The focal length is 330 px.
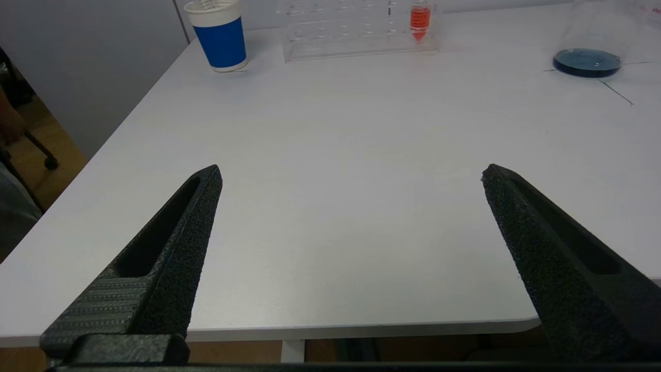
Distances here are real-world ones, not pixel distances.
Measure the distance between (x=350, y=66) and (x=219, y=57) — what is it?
20.2 cm

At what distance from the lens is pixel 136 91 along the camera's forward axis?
792 mm

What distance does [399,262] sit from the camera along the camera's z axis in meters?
0.243

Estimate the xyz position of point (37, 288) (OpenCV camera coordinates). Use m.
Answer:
(-0.225, 0.081, 0.256)

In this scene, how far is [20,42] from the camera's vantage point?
0.710 m

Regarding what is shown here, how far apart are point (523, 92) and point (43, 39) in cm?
91.9

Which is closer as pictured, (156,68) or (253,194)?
(253,194)

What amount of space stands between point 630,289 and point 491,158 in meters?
0.269

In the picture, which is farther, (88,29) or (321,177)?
(88,29)

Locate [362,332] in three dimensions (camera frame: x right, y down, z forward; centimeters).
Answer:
(2.3, 9.7, 21.5)

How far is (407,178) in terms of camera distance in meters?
0.308

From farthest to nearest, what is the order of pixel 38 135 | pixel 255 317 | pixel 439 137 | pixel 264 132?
pixel 38 135 → pixel 264 132 → pixel 439 137 → pixel 255 317

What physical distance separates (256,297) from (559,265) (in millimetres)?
196

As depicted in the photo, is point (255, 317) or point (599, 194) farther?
point (599, 194)

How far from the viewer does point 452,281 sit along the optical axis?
0.228 m

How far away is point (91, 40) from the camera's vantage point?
0.703m

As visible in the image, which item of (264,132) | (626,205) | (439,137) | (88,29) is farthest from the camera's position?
(88,29)

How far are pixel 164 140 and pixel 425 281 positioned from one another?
329 millimetres

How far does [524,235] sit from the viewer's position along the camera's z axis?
0.315ft

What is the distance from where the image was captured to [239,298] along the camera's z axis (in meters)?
0.233

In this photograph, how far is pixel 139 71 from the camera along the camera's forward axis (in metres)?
0.755

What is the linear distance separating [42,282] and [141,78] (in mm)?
637

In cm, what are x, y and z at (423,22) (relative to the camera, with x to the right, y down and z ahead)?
(14.4, -24.1, 49.8)
